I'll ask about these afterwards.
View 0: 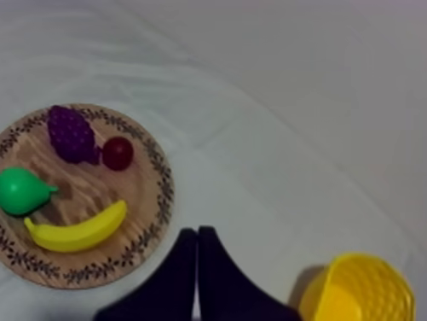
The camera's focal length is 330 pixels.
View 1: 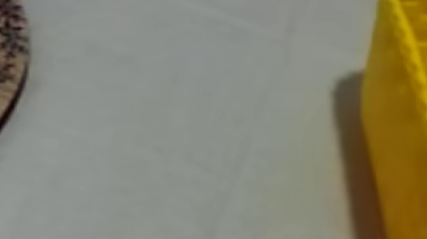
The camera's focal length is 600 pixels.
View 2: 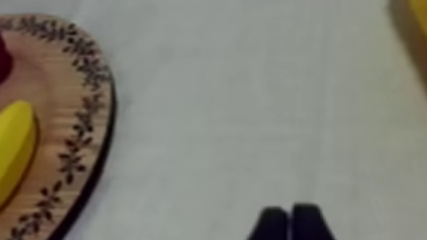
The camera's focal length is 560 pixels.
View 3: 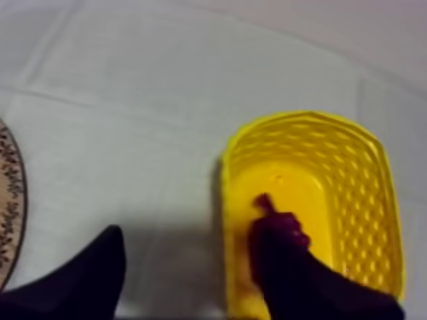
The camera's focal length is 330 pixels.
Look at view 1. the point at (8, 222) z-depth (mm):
295
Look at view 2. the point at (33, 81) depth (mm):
425
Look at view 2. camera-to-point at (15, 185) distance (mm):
350
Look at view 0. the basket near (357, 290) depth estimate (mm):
467
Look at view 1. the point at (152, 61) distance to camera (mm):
412
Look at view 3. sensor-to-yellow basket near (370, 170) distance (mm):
323
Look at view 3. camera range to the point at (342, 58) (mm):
471
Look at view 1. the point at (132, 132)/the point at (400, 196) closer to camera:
point at (400, 196)
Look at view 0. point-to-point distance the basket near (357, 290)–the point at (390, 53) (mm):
390
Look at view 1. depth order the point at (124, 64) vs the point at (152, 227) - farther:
point at (124, 64)
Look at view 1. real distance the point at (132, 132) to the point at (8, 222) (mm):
98
